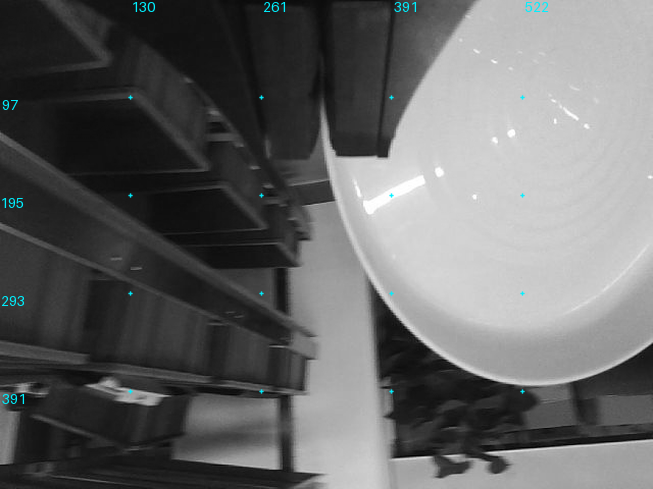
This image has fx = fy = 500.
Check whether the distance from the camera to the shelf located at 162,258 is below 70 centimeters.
No.
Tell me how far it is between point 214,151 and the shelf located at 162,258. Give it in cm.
~58.9 centimeters.
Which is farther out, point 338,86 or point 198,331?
Point 198,331.
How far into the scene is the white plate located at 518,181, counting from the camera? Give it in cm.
~19.1 centimeters.
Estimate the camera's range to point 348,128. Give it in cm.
~9.4 centimeters.
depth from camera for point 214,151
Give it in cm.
~145.5 centimeters.
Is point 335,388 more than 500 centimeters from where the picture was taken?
No.
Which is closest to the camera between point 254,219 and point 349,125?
Point 349,125.
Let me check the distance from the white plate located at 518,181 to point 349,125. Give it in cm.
~12.0 centimeters.
